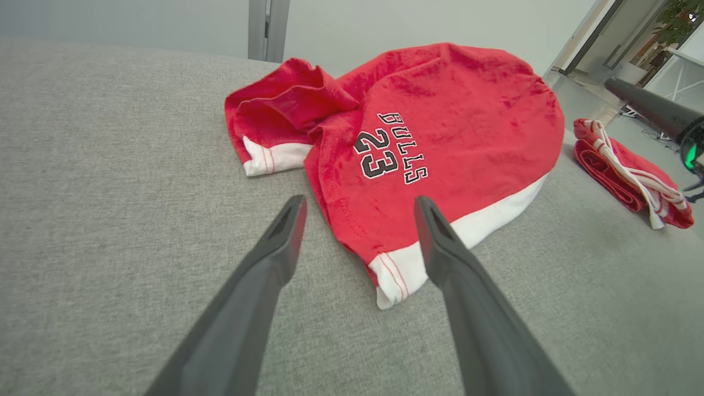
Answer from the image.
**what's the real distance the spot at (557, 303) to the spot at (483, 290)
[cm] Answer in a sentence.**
It's about 16.7 centimeters.

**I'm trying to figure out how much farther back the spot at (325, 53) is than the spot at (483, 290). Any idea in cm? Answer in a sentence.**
My estimate is 57.6 centimeters.

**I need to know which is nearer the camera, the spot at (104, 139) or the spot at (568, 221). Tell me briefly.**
Closer: the spot at (104, 139)

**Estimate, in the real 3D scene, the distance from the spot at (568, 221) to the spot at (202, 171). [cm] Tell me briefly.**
Straight line: 31.5 centimeters.

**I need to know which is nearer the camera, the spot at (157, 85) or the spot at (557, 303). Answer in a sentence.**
The spot at (557, 303) is closer to the camera.

